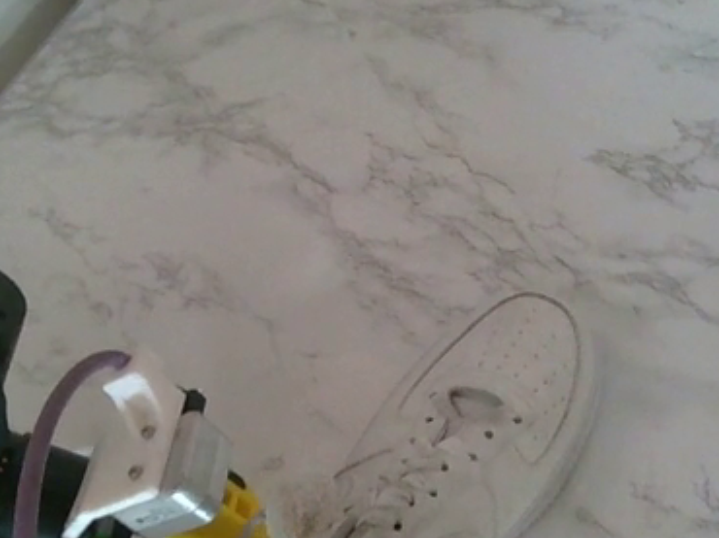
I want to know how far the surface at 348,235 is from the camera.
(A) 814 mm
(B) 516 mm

(B)

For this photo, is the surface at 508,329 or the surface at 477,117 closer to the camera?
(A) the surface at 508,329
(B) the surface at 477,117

(A)

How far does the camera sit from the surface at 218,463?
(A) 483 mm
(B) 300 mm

(B)

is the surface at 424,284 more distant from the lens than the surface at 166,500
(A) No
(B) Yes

(B)

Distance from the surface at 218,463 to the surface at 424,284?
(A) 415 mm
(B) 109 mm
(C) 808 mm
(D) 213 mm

(D)

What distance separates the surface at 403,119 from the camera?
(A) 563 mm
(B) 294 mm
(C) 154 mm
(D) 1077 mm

(A)

